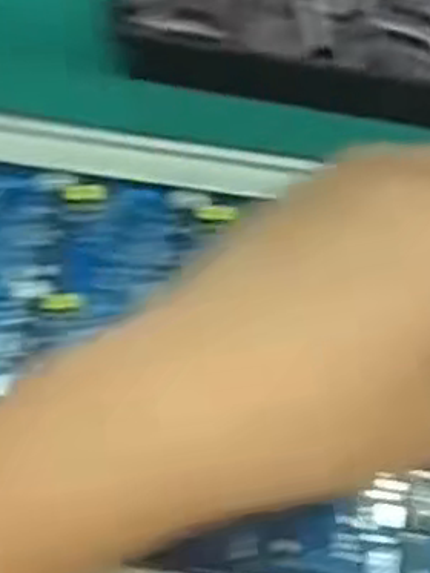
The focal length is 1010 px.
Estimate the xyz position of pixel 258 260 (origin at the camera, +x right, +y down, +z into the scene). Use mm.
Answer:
(11, -7, 255)

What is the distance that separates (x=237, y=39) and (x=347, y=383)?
168 mm

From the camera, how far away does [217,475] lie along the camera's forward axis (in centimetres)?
24.7

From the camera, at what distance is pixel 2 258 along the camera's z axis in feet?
1.246

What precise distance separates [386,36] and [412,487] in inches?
6.61

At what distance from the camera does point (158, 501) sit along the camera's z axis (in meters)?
0.247

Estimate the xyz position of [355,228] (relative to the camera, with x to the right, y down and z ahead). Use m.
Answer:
(0.035, -0.015, 0.251)

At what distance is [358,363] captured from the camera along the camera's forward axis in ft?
0.816

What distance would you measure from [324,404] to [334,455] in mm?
12

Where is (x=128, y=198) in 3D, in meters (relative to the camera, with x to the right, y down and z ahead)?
(-0.032, -0.033, 0.381)

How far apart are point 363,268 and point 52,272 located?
0.523 ft

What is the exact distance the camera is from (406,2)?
0.380 metres

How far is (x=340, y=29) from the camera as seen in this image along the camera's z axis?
1.235 feet

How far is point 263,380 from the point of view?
25.0cm

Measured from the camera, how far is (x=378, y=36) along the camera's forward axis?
1.233 feet

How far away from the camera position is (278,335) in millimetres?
251

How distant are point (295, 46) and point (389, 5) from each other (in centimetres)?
4.2
